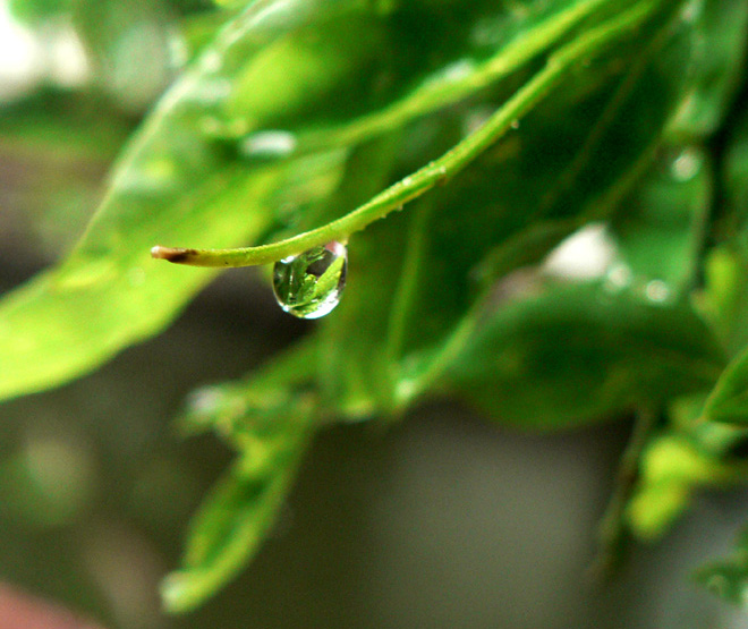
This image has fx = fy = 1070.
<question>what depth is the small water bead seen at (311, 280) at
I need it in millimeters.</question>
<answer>51 millimeters.</answer>
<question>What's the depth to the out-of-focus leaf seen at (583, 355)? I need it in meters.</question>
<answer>0.073 meters.</answer>
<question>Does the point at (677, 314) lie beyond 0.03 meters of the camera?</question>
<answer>Yes.</answer>
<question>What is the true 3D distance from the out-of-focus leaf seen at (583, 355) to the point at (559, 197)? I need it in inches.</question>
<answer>0.6 inches.</answer>
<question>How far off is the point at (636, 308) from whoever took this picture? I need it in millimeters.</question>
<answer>74 millimeters.</answer>
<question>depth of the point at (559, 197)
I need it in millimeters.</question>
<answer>61 millimeters.</answer>
